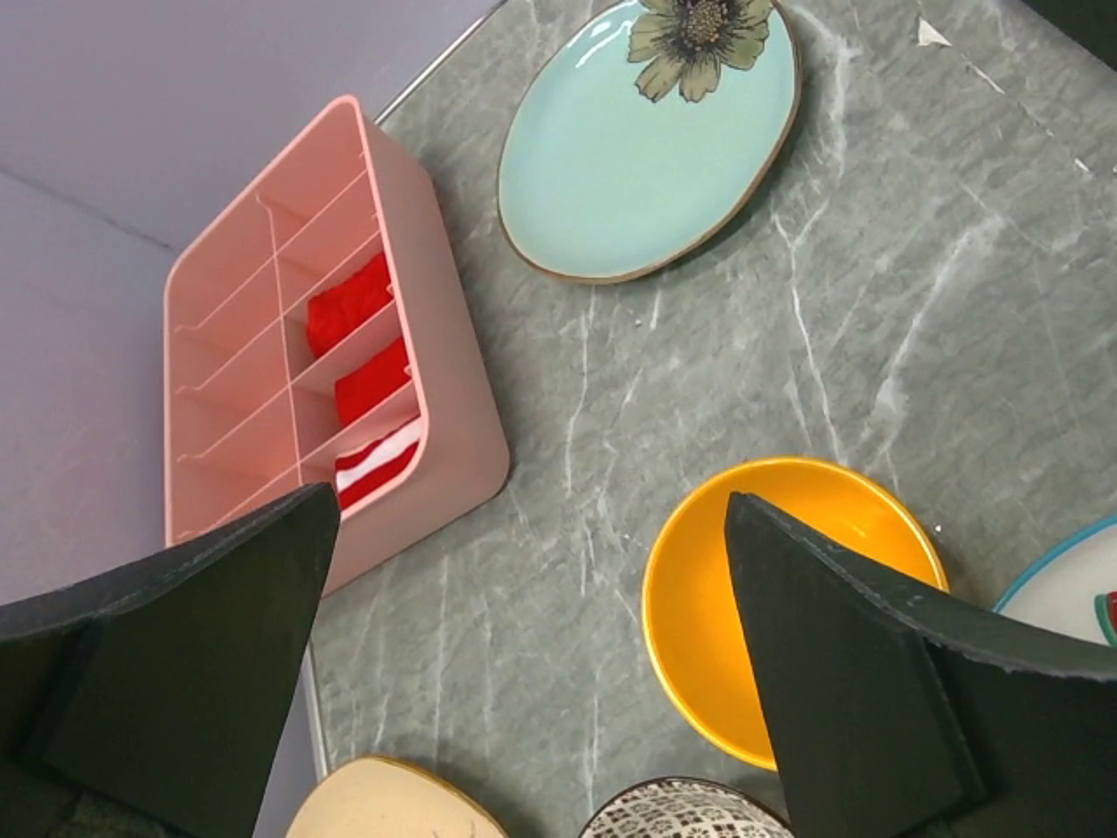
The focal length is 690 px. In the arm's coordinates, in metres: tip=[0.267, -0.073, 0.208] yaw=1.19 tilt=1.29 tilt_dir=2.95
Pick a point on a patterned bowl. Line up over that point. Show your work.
Patterned bowl: at (690, 812)
Spot straight below the gripper: (782, 595)
Offset right in the image ≈ -0.025 m
Offset up in the image ≈ -0.081 m
Image right, in the arm's axes = (cos(yaw), sin(yaw)) = (cos(1.19), sin(1.19)) = (0.372, 0.928)
Image up, in the arm's axes = (-sin(yaw), cos(yaw)) = (-0.928, 0.372)
Move = offset right × image right + offset up × image up = -0.025 × (0.372, 0.928) + (-0.081) × (-0.928, 0.372) = (0.066, -0.053) m
Target = tip + move = (0.267, -0.073) + (0.066, -0.053) = (0.333, -0.126) m
Length of the move = √(0.066² + (-0.053)²) = 0.085 m
Lined up to begin with (within 0.02 m)? 0.085 ≥ 0.02, so no
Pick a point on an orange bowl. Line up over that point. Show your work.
Orange bowl: at (705, 603)
Spot straight below the gripper: (782, 595)
Offset right in the image ≈ -0.022 m
Offset up in the image ≈ -0.006 m
Image right, in the arm's axes = (cos(yaw), sin(yaw)) = (cos(1.19), sin(1.19)) = (0.372, 0.928)
Image up, in the arm's axes = (-sin(yaw), cos(yaw)) = (-0.928, 0.372)
Move = offset right × image right + offset up × image up = -0.022 × (0.372, 0.928) + (-0.006) × (-0.928, 0.372) = (-0.003, -0.023) m
Target = tip + move = (0.267, -0.073) + (-0.003, -0.023) = (0.264, -0.096) m
Length of the move = √((-0.003)² + (-0.023)²) = 0.023 m
Lined up to begin with (within 0.02 m)? 0.023 ≥ 0.02, so no
